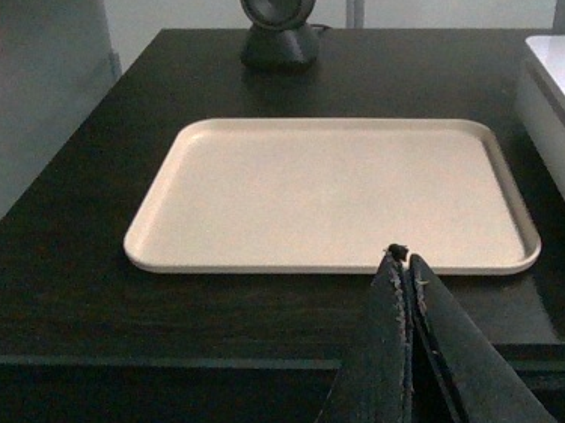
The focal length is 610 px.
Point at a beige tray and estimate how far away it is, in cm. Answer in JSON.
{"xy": [268, 194], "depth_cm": 51.3}
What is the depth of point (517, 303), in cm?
39.8
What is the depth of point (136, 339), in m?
0.38
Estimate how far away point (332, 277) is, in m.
0.42
